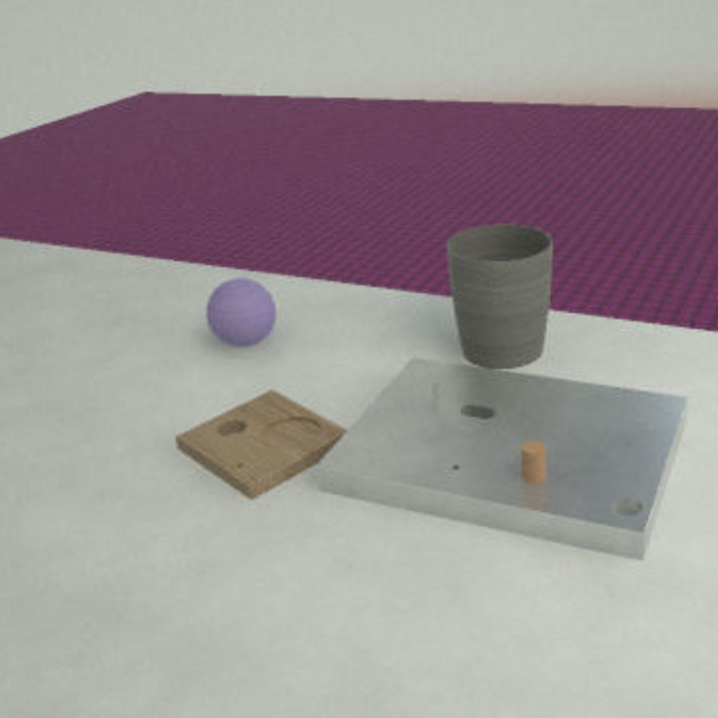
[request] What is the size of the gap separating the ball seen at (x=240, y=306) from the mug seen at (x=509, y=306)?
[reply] 150 millimetres
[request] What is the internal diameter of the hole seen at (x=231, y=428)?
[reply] 20 millimetres
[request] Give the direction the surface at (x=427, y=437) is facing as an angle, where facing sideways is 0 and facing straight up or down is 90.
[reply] 90 degrees
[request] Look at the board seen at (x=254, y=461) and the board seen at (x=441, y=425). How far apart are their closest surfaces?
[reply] 4 millimetres
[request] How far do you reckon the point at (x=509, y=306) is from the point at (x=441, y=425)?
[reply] 117 millimetres
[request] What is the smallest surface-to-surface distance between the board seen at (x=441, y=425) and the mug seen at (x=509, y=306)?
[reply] 28 millimetres
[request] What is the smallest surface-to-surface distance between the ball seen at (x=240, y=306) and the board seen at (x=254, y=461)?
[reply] 80 millimetres
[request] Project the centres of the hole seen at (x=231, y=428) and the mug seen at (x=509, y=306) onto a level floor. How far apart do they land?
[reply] 223 millimetres
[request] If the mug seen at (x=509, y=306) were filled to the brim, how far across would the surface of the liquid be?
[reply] 75 millimetres
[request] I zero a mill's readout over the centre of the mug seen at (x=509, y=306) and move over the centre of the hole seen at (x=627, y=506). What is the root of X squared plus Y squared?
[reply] 234 millimetres
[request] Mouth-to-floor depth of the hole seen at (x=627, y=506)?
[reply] 7 millimetres
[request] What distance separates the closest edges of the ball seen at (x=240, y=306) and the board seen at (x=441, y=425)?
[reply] 133 millimetres
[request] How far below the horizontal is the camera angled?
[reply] 28 degrees
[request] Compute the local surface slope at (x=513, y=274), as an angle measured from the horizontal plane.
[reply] 89 degrees
